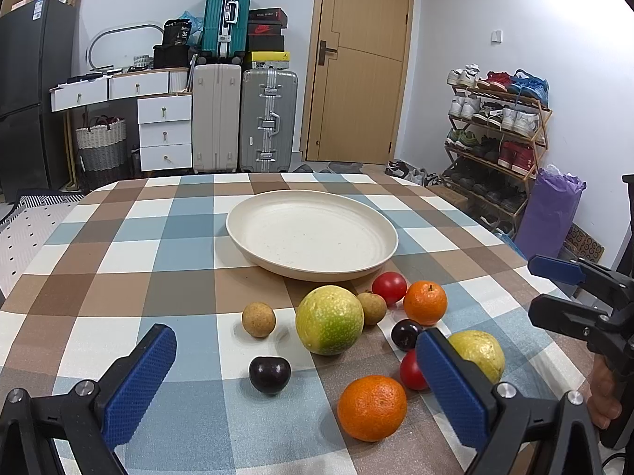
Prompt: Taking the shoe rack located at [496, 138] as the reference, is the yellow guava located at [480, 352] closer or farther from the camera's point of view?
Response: closer

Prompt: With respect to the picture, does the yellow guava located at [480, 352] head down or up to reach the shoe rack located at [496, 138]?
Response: up

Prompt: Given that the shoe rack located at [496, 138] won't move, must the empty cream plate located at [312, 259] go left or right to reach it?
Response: right

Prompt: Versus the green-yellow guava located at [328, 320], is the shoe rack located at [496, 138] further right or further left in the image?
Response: right

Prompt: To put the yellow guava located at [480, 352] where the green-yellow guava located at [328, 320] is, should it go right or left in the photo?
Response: left

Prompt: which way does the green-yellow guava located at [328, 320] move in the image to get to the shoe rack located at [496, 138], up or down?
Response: up

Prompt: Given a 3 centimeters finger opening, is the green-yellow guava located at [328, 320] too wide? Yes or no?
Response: yes

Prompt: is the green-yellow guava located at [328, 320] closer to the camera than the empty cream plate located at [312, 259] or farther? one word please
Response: closer

